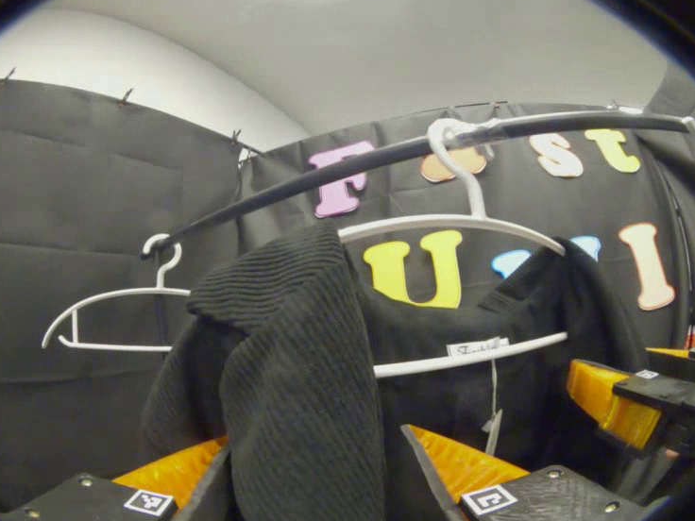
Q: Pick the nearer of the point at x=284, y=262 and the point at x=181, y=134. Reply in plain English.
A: Weighing the point at x=284, y=262 against the point at x=181, y=134 for camera distance, the nearer is the point at x=284, y=262.
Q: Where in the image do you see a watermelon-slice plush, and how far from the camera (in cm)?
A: I can't answer that: there isn't a watermelon-slice plush in the photo.
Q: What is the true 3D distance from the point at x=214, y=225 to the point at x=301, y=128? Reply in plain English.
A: The distance from the point at x=214, y=225 to the point at x=301, y=128 is 281.6 centimetres.
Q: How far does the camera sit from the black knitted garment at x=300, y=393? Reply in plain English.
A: The range from the camera to the black knitted garment at x=300, y=393 is 9.9 centimetres.
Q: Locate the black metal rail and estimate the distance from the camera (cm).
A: x=299, y=186, 29.6 centimetres
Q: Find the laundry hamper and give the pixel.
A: I can't find the laundry hamper in this picture.
